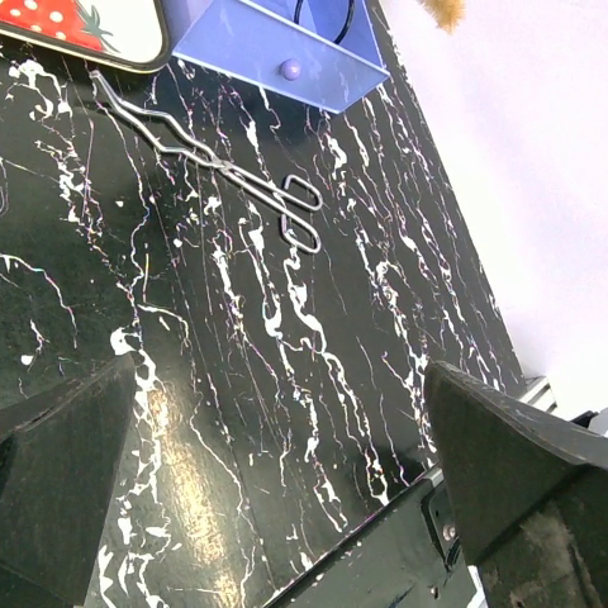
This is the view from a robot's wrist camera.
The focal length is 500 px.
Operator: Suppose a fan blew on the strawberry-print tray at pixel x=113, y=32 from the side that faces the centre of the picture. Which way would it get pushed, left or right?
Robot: Left.
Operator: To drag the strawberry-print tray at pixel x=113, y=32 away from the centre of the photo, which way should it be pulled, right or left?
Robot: Left.
